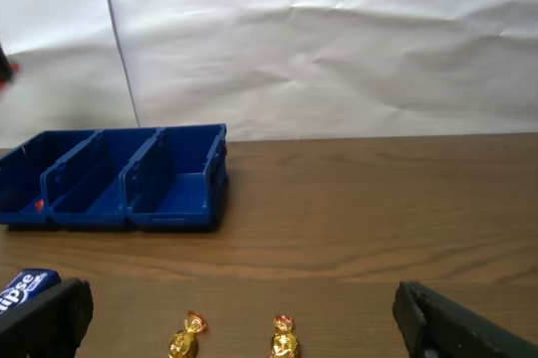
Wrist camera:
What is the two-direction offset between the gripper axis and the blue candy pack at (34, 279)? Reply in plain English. Move 206 millimeters left and 156 millimeters down.
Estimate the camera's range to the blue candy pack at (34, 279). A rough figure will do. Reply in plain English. 310 millimeters or so.
